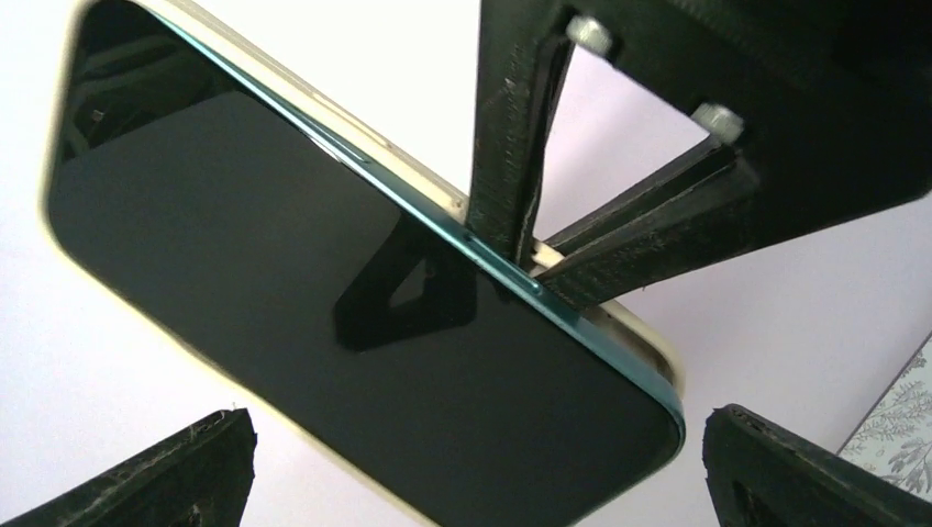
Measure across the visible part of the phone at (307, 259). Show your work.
True span: about 15.2 cm
Endpoints: (67, 88), (627, 488)
Apparent span = sqrt((627 - 67)^2 + (488 - 88)^2) = 688 px
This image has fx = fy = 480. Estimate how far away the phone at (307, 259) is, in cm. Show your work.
Distance = focal length * true span / apparent span = 480 * 15.2 / 688 = 10.6 cm
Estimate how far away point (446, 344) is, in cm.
10.5
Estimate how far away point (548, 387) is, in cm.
10.3
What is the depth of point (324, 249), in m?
0.102
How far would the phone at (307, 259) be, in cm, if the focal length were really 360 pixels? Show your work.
Distance = focal length * true span / apparent span = 360 * 15.2 / 688 = 8.0 cm
